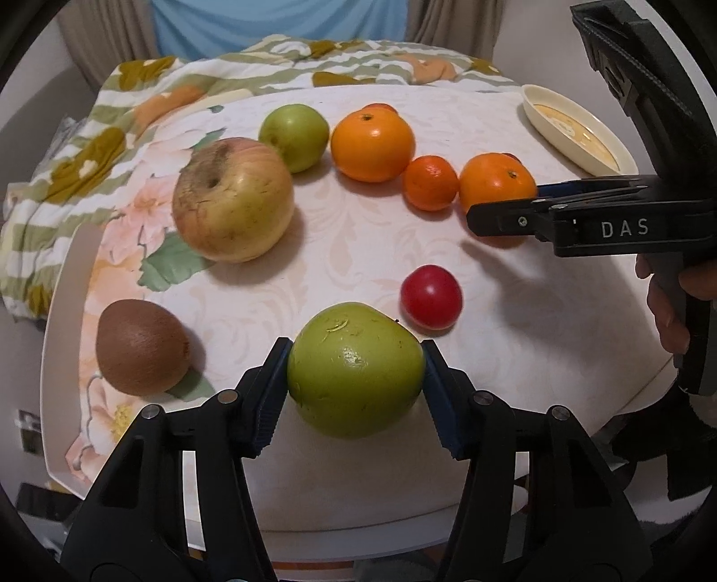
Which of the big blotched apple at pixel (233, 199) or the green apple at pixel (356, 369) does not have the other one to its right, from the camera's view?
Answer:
The green apple
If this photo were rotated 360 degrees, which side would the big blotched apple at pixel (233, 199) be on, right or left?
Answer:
Left
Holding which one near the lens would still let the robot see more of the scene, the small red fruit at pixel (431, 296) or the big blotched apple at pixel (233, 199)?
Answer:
The small red fruit
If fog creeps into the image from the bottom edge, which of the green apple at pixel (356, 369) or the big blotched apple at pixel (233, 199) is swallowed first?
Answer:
The green apple
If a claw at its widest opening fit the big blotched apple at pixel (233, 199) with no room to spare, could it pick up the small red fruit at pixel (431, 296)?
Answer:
Yes
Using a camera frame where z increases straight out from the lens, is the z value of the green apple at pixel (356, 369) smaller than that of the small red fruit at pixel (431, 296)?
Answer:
Yes
